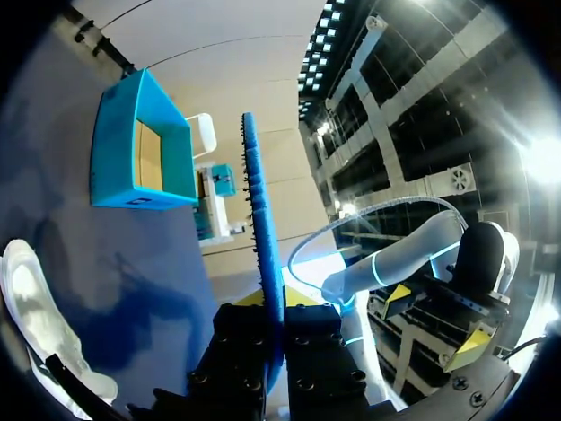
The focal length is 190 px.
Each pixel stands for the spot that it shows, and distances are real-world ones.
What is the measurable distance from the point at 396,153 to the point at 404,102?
1.385 metres

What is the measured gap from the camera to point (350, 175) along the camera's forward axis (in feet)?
20.133

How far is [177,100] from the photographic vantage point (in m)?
1.905

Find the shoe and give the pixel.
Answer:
(30,307)

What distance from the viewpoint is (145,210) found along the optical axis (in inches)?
18.56

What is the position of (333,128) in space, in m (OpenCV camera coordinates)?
(1.926, -2.976, 6.283)

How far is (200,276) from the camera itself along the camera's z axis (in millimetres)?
813

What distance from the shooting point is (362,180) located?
5.664m

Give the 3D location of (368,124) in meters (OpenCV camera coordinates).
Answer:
(2.555, -2.512, 4.697)

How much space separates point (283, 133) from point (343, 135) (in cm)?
416.7

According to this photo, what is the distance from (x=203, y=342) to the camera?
0.591 m

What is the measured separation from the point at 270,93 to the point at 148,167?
2.203 m

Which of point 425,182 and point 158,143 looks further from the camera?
point 425,182

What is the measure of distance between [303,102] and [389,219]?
5167mm

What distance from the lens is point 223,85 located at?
189.0cm

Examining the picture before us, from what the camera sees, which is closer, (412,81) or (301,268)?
(301,268)

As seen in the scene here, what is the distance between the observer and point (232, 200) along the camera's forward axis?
2255mm

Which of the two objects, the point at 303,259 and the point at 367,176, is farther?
the point at 367,176
